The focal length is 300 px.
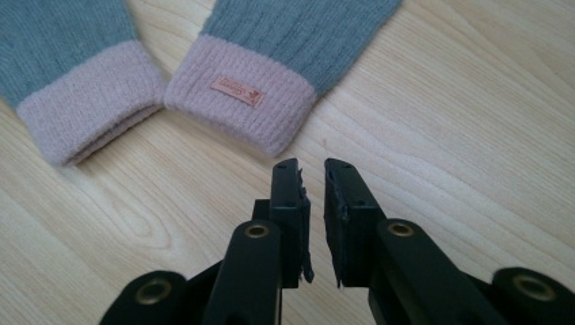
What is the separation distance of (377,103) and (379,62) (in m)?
0.030

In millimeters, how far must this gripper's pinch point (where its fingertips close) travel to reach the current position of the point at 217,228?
82

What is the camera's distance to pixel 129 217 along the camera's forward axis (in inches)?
6.78

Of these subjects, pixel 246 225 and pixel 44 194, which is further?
pixel 44 194

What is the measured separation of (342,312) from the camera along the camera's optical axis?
15.9 centimetres

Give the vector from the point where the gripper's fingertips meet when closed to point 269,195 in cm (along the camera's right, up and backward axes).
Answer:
(-1.9, -1.1, -6.3)

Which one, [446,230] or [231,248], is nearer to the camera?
[231,248]

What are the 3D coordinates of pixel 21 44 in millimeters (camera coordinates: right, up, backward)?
(-182, 82, -200)

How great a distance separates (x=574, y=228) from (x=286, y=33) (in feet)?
0.682

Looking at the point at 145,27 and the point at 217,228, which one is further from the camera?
the point at 145,27

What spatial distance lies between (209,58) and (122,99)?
57 mm

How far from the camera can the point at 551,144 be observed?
0.183 m

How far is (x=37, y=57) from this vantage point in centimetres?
19.8

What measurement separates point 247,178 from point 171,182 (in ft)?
0.151

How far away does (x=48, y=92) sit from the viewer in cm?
18.0

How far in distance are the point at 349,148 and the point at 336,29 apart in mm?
80

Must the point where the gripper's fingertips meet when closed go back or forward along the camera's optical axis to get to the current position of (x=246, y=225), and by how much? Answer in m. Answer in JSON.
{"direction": "back", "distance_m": 0.040}

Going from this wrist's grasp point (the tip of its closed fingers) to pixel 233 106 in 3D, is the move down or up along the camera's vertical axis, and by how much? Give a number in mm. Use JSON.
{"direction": "up", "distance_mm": 42}

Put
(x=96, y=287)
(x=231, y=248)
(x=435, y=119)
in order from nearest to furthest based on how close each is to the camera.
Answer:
(x=231, y=248), (x=96, y=287), (x=435, y=119)

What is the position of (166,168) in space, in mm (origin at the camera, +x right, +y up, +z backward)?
(-73, -3, -180)

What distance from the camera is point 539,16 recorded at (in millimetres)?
205

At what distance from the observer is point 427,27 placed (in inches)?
7.99

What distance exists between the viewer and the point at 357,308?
0.522 feet

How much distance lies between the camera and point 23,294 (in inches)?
6.41

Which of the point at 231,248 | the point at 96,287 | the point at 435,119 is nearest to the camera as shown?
the point at 231,248

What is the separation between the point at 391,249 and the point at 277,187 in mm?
36

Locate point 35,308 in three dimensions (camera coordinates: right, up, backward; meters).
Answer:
(-0.138, -0.080, -0.161)
